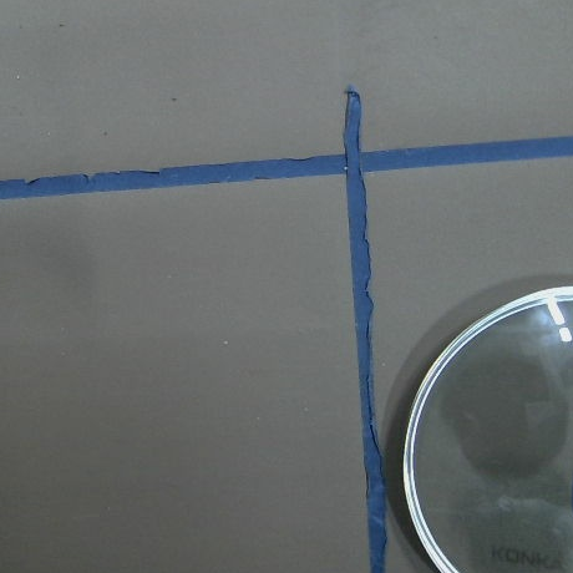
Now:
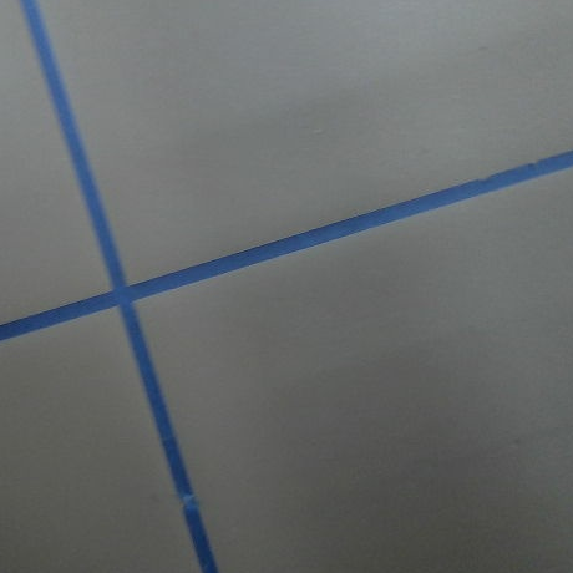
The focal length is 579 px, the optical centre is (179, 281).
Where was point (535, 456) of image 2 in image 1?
[15, 514]
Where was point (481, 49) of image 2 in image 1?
[61, 28]
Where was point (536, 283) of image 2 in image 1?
[61, 315]
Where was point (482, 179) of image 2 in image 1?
[27, 181]
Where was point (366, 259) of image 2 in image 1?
out of view
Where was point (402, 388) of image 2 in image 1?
out of view
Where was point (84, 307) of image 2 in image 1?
out of view
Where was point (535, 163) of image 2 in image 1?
[92, 176]
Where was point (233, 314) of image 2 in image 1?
out of view
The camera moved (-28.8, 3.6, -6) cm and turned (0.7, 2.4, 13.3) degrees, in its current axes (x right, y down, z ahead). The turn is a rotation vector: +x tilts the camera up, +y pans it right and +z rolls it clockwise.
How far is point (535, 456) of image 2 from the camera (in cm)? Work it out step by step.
In image 1: (15, 514)
Lens distortion: small
Corrected for the turn = (15, 514) rotated by (-0.7, -2.4, -13.3) degrees = (48, 560)
Disparity in x = 48 - 535 = -487 px
Pixels from centre = 48 - 179 = -131 px
Depth = (focal length * move right - pixels from centre * move ahead) / disparity = (579 * (-28.8) - (-131) * (-6)) / (-487) = (-16675.2 - 786) / (-487) = -17461.2 / (-487) = 35.9 cm
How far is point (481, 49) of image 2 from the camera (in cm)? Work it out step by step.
In image 1: (61, 28)
Lens distortion: small
Corrected for the turn = (61, 28) rotated by (-0.7, -2.4, -13.3) degrees = (-18, 70)
Disparity in x = -18 - 481 = -499 px
Pixels from centre = -18 - 179 = -197 px
Depth = (focal length * move right - pixels from centre * move ahead) / disparity = (579 * (-28.8) - (-197) * (-6)) / (-499) = (-16675.2 - 1182) / (-499) = -17857.2 / (-499) = 35.8 cm
